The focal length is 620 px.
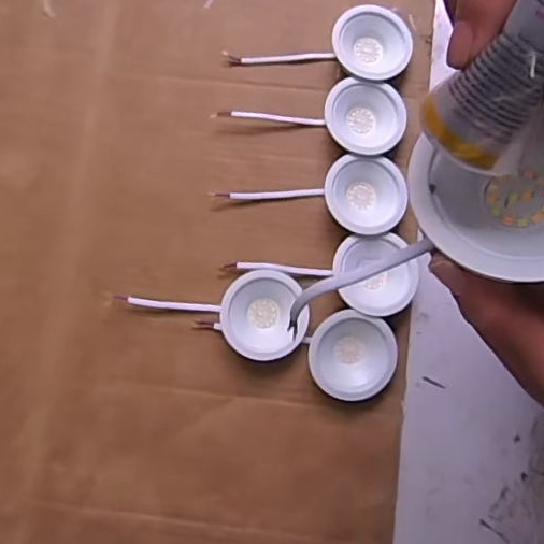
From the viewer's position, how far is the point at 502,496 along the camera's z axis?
1.706 ft

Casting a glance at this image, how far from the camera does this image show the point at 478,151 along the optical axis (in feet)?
0.55

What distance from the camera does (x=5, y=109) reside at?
589 mm

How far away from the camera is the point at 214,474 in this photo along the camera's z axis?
1.804 feet

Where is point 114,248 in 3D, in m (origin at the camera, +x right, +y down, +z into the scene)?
(-0.140, -0.023, 0.569)

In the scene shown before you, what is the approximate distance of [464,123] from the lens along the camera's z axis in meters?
0.17

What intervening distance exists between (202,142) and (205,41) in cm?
9.8

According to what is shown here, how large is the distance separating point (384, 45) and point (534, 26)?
0.44 m

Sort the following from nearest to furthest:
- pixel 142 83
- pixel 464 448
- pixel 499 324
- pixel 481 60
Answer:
pixel 481 60
pixel 499 324
pixel 464 448
pixel 142 83

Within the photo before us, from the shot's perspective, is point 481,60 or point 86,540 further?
point 86,540

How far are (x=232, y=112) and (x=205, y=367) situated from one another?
0.741ft

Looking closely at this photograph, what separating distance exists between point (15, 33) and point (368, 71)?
0.34 metres

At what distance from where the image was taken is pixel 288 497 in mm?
539

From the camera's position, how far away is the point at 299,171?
557mm

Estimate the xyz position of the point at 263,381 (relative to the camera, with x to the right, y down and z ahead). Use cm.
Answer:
(-0.6, 9.1, 54.9)

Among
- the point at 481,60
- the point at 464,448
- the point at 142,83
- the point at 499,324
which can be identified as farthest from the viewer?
the point at 142,83

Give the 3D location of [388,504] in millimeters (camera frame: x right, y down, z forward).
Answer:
(98, 191, 539)

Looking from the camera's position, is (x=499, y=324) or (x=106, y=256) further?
(x=106, y=256)

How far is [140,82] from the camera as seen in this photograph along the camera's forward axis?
1.902 ft

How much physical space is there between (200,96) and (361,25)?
0.16m

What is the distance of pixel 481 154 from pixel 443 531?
44.6 centimetres

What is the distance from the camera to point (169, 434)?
557mm
